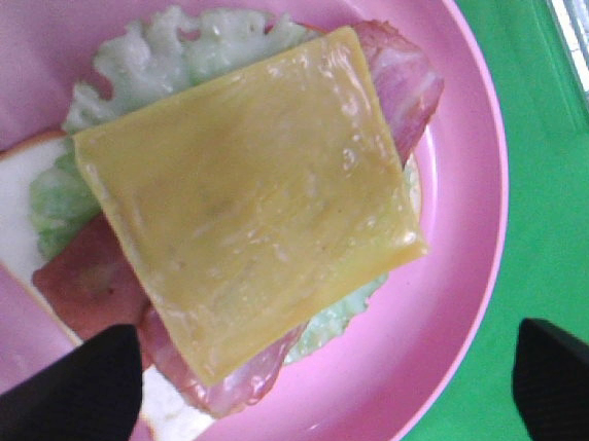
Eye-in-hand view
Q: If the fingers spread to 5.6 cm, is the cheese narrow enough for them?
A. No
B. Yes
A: A. No
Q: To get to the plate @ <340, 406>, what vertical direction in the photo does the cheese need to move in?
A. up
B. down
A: B. down
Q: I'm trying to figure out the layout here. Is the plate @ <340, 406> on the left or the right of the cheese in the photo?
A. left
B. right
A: B. right
